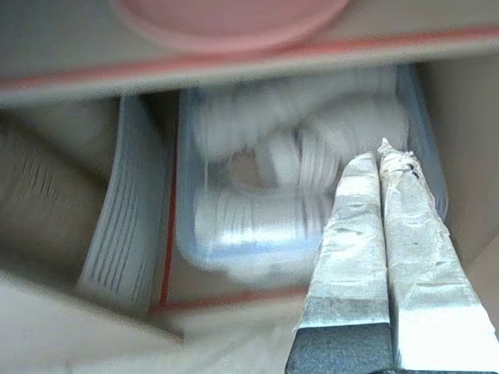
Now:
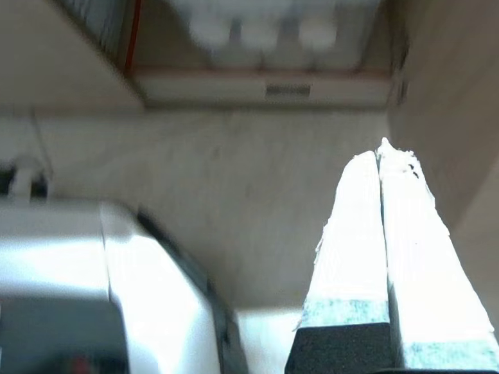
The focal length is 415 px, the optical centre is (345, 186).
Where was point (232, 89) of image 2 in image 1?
[272, 313]
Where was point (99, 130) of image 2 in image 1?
[135, 369]
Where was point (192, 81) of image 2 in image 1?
[230, 314]
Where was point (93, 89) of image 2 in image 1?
[128, 344]
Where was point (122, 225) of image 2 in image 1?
out of view
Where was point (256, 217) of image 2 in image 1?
out of view
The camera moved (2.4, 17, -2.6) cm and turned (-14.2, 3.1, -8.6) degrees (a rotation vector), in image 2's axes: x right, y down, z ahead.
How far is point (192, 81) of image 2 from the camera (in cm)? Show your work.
Same point in image 1: (230, 314)
Lens distortion: small
Corrected for the turn = (230, 314) rotated by (14.2, -3.1, 8.6) degrees = (200, 189)
Parallax in y = 189 − 81 = 108 px
Pixels from centre = 189 − 186 = 3 px
Depth = (focal length × move down − pixels from centre × move ahead) / parallax = (415 × 17 − 3 × (-2.6)) / 108 = (7055 − (-7.8)) / 108 = 7062.8 / 108 = 65.4 cm
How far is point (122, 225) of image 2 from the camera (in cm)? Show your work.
Same point in image 1: out of view, so can't triangulate
Estimated depth ≈ 45.1 cm
